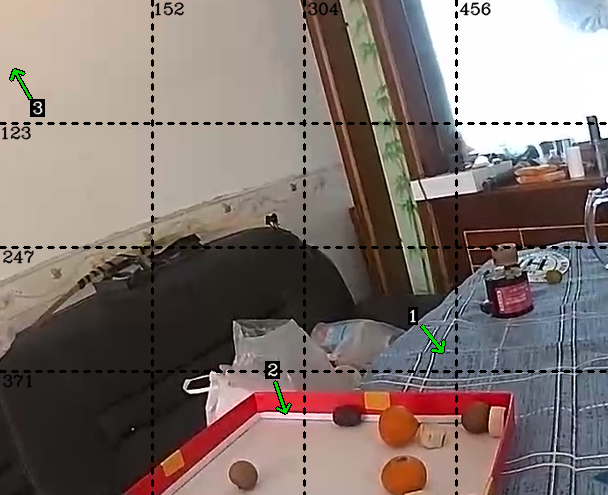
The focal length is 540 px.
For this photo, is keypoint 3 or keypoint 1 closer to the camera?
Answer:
Keypoint 1.
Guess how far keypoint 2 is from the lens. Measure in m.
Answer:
Around 0.52 metres.
